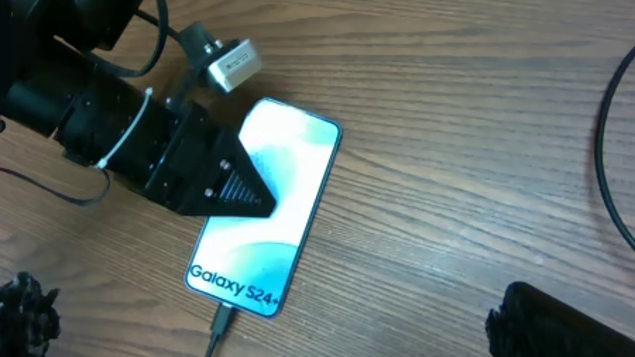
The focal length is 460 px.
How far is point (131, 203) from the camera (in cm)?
41.9
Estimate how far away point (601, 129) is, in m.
0.31
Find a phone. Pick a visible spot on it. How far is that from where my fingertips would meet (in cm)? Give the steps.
Where the fingertips would meet: at (278, 304), depth ≈ 9.5 cm
Phone: at (247, 250), depth ≈ 35.9 cm
Ahead = object depth − fingertip depth = 35.9 − 9.5 = 26.4 cm
Right of the fingertips ≈ -2.5 cm
Down from the fingertips ≈ 5.5 cm
Total distance = √(ahead² + right² + down²) = √(26.4² + (-2.5)² + 5.5²) = 27.1 cm
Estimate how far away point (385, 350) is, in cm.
31.3
